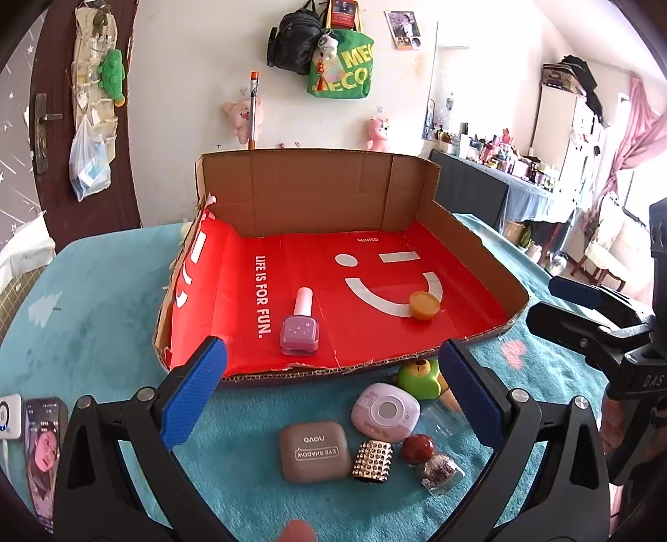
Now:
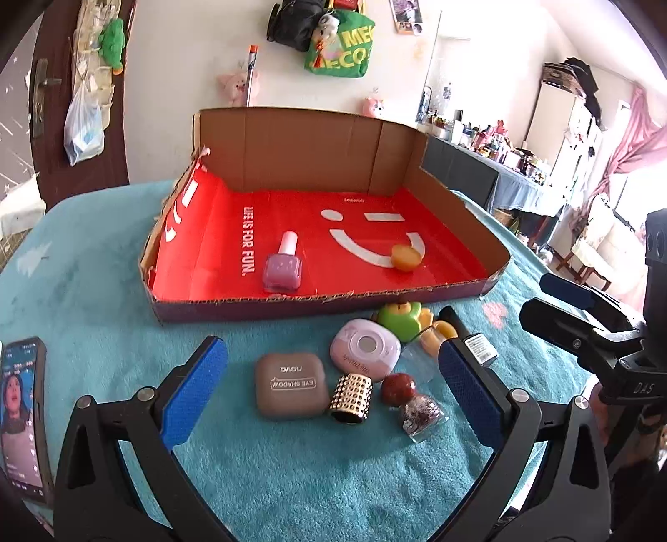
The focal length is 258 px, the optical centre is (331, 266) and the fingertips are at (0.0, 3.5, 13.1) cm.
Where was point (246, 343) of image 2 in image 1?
[268, 411]
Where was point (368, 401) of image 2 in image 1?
[389, 465]
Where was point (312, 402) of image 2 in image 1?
[335, 468]
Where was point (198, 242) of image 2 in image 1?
[211, 303]
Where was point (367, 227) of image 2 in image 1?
[383, 271]
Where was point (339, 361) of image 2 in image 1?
[360, 427]
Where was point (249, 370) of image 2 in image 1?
[273, 439]
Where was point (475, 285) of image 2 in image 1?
[494, 332]
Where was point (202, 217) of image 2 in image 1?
[213, 273]
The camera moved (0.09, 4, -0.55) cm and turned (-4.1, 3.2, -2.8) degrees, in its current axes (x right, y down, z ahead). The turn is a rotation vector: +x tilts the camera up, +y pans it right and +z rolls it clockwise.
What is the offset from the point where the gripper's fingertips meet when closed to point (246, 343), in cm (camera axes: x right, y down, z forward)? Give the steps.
In image 1: (268, 411)
Lens distortion: too large to triangulate
Estimated depth ≈ 19.2 cm
Right of the camera ≈ -6.7 cm
Down from the camera ≈ 6.2 cm
Offset = (right, down, depth) − fingertips = (-6.7, 6.2, 19.2) − (0.0, 3.5, 13.1) = (-6.7, 2.7, 6.1) cm
Between the fingers? no
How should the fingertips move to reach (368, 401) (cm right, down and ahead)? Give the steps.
In image 1: (389, 465)
Lens distortion: too large to triangulate
Estimated depth ≈ 15.5 cm
Right of the camera ≈ 2.5 cm
Down from the camera ≈ 9.1 cm
Offset = (right, down, depth) − fingertips = (2.5, 9.1, 15.5) − (0.0, 3.5, 13.1) = (2.5, 5.6, 2.4) cm
Between the fingers? no
